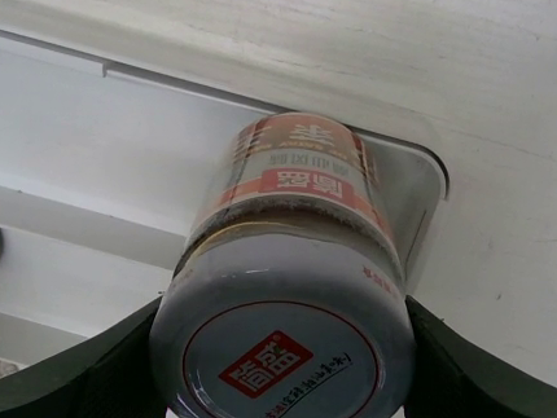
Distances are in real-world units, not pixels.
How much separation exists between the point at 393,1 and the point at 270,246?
140mm

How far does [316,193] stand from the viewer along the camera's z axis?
0.400 ft

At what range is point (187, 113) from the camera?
0.743ft

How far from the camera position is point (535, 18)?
193 mm

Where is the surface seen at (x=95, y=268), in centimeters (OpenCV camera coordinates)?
(-9.5, 3.1, 26.7)

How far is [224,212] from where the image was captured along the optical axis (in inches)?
4.75

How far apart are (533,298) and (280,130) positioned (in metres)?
0.155

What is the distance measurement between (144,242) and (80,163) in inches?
1.85

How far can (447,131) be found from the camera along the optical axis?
214 mm

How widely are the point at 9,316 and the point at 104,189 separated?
0.107 meters

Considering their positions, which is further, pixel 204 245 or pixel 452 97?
pixel 452 97

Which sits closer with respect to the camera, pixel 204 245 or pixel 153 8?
pixel 204 245

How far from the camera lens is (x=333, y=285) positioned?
0.322 feet

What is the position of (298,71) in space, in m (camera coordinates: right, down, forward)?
(0.009, -0.057, 0.217)

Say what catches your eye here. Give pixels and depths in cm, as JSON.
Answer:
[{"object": "brown grey-lidded jar", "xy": [297, 194], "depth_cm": 12.0}]

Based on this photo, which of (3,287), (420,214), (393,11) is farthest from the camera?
(3,287)

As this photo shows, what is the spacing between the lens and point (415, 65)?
207 mm

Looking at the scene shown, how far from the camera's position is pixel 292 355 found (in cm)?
10.4
